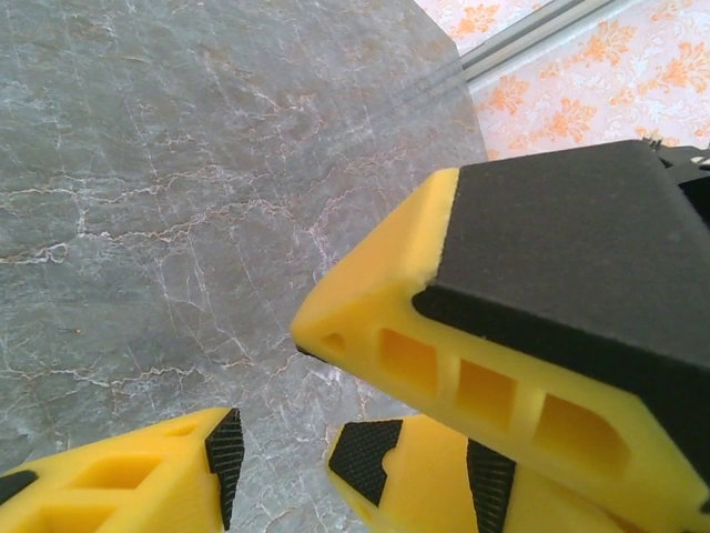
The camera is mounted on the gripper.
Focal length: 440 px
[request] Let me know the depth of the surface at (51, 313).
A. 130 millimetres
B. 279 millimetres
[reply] A. 130 millimetres
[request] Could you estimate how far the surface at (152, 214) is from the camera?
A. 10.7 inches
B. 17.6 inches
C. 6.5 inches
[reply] C. 6.5 inches
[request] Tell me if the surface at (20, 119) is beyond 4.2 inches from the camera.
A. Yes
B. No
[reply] A. Yes
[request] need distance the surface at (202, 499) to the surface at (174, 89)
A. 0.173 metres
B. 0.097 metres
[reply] A. 0.173 metres
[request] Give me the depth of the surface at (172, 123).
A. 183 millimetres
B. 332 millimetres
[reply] A. 183 millimetres
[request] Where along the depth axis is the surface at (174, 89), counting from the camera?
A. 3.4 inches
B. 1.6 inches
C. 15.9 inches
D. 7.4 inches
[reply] D. 7.4 inches
